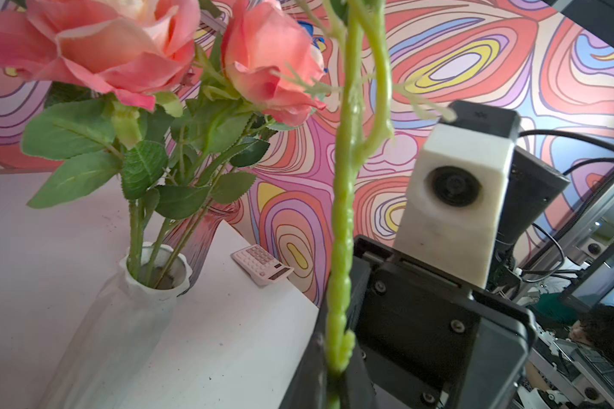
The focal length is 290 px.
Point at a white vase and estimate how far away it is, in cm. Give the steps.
Position in the image: (106, 336)
Edges: (76, 331), (141, 367)
Size in the image = √((141 - 76)² + (367 - 331)²) = 74 px
True size ≈ 7.5 cm
Distance from the camera = focal length · true size / size in the image = 290 · 7.5 / 74 = 29.4 cm
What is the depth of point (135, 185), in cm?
20.3
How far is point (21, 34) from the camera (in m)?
0.123
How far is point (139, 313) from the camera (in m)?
0.287
